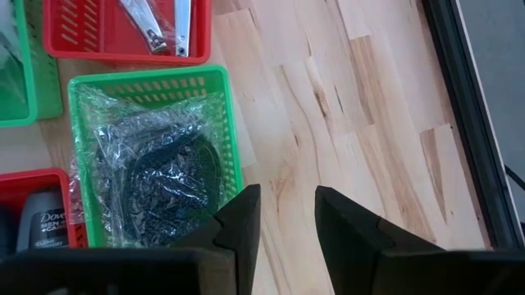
Is it the red basket at pixel (92, 32) or the black frame rail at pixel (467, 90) that's closer to the gripper fingers? Closer one's the red basket.
Move the jaws to point at the back green basket at pixel (19, 110): how far each way in centimeters? Shift it 22.2 centimetres left and 0.7 centimetres up.
After going 6 centimetres forward, am I still short of the back green basket at pixel (19, 110)? Yes
